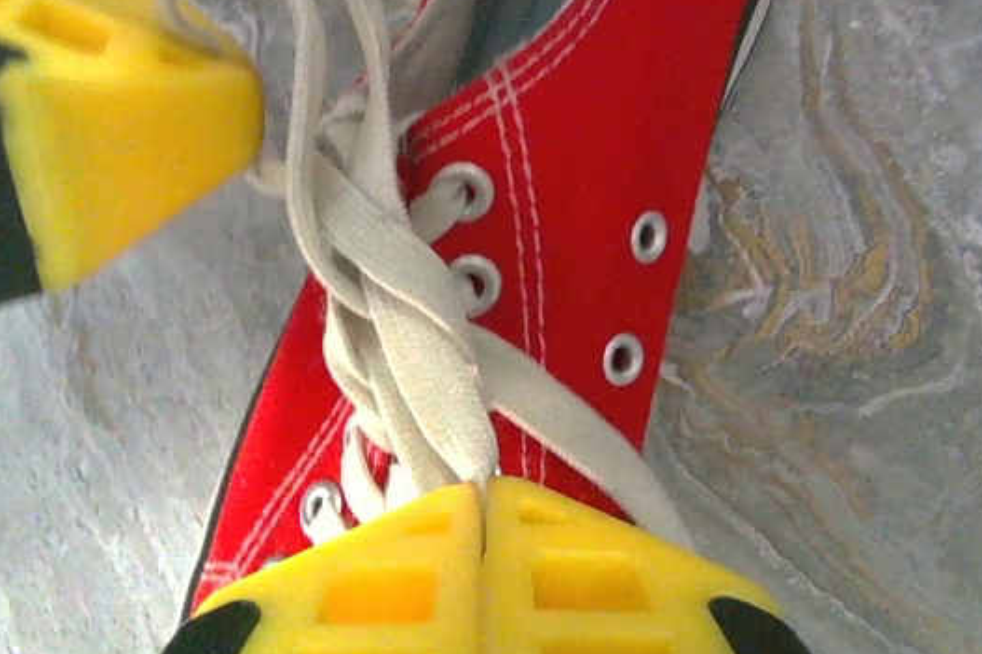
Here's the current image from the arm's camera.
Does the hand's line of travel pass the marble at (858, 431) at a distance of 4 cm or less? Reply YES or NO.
NO
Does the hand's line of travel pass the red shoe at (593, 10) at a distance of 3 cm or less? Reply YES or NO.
NO
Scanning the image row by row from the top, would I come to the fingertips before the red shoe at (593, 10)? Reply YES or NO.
NO
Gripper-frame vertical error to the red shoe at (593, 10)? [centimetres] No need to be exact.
up by 6
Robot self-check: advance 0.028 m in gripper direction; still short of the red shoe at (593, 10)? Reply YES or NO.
YES
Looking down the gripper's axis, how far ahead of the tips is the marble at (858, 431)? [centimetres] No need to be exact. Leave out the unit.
4
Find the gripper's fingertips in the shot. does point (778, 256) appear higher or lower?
higher
